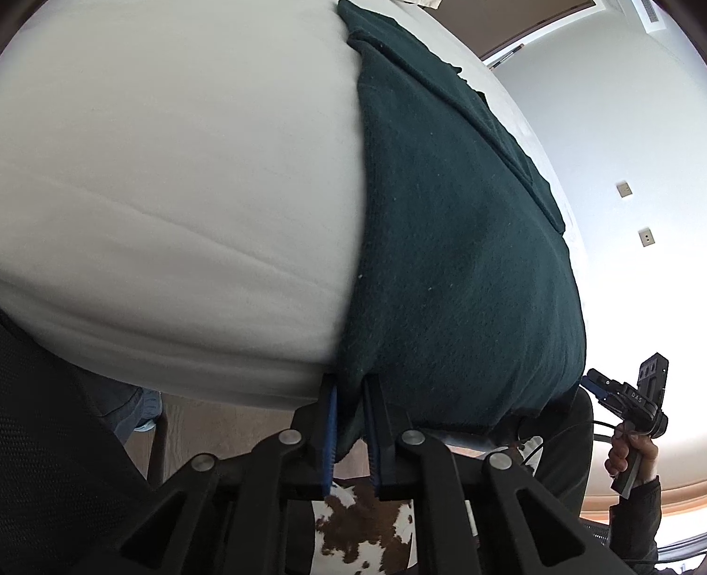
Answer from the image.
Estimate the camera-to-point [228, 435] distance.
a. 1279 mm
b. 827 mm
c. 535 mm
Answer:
c
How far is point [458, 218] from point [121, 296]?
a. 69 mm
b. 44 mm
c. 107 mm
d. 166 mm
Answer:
d
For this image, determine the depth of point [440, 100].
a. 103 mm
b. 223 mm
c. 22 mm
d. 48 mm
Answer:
b
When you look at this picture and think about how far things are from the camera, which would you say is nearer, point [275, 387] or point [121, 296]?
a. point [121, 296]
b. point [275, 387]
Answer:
a
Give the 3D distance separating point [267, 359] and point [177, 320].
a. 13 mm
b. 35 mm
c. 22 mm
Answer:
b
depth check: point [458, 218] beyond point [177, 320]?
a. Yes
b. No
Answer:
a
